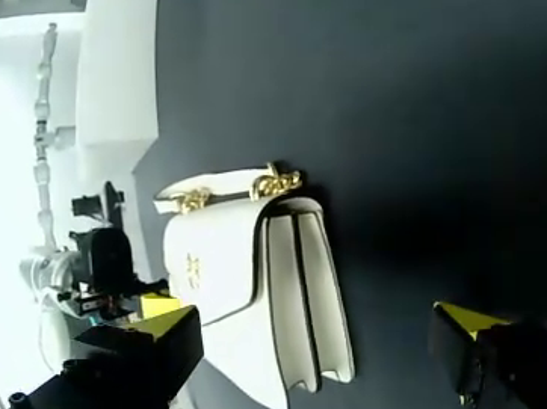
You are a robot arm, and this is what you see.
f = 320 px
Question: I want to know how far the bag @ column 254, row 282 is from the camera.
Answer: 17.0 centimeters

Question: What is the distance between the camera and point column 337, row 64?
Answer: 16.9 centimeters

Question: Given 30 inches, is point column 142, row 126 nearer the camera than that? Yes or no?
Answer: yes

